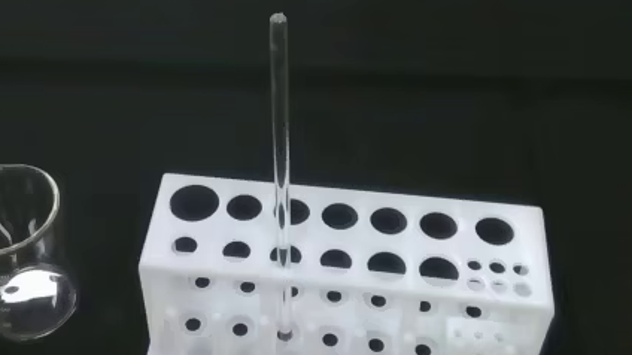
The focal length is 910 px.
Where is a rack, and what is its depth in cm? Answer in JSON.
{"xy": [346, 337], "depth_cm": 56.2}
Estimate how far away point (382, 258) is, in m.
0.520
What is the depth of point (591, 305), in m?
0.590
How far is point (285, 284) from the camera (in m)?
0.507
